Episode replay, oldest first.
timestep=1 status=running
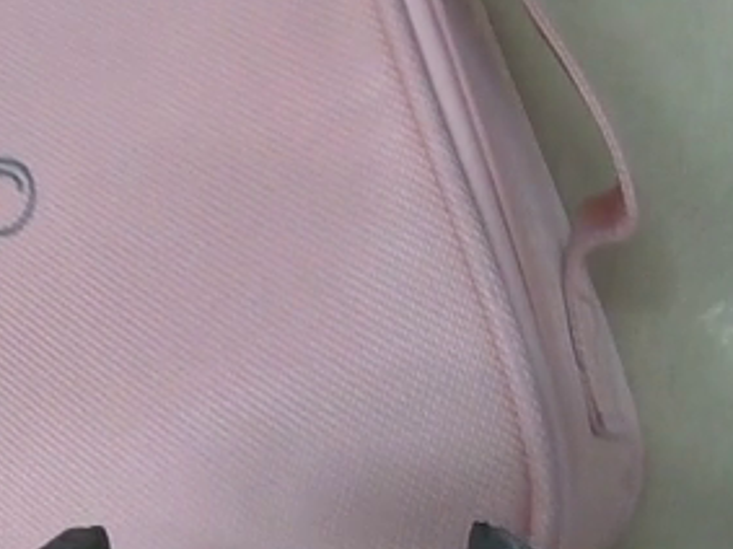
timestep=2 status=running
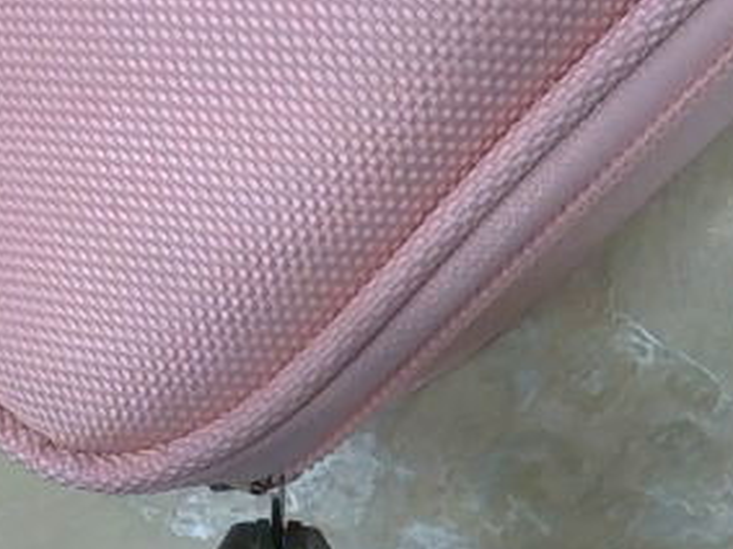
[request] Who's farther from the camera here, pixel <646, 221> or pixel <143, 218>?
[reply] pixel <646, 221>
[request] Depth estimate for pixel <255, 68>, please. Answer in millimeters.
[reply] 111 mm
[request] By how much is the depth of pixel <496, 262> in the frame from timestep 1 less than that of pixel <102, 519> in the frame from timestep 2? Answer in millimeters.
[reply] 40 mm
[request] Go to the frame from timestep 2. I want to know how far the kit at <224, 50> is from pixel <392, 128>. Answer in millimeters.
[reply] 21 mm
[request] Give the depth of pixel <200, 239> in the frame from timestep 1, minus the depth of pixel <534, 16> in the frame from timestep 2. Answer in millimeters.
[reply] 90 mm
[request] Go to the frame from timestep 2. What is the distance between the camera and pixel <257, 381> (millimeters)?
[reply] 113 mm
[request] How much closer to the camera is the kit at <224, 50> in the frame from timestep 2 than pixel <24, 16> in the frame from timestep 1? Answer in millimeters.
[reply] 109 mm
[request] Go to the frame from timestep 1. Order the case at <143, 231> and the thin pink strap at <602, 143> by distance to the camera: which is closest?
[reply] the case
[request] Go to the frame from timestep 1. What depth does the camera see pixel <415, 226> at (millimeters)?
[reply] 183 mm
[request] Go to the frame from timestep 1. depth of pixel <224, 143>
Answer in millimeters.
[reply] 198 mm
